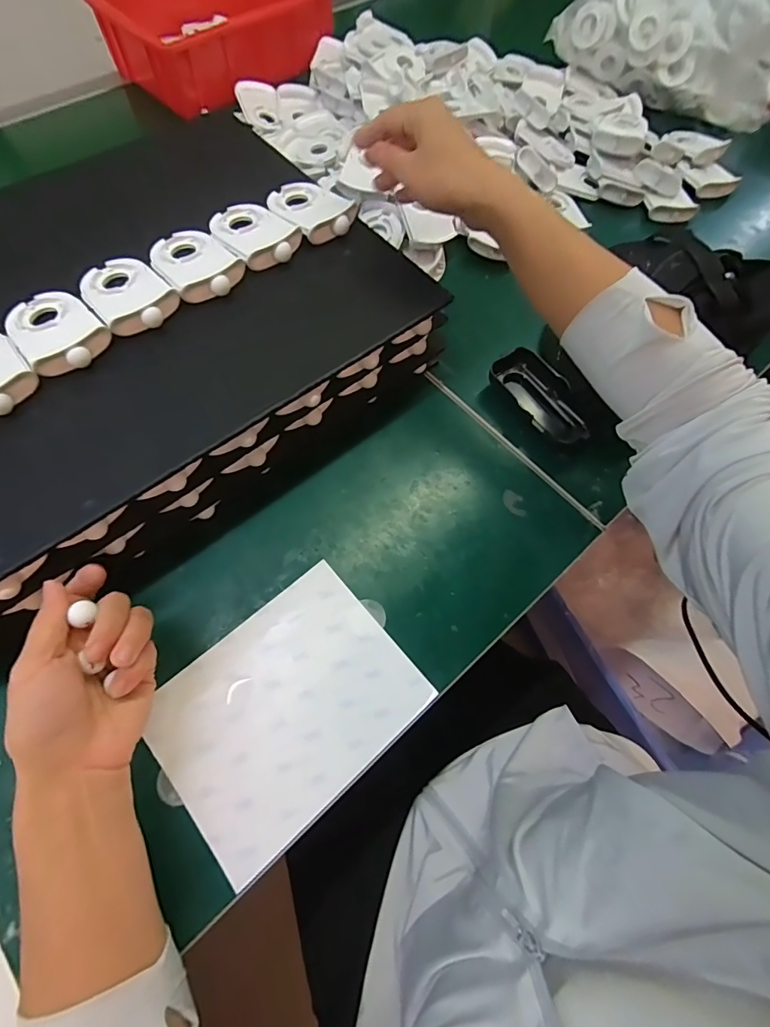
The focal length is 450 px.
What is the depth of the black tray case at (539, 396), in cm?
42.6
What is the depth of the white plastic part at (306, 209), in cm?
41.0
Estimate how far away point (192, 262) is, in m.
0.366
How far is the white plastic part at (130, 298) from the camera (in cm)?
35.7
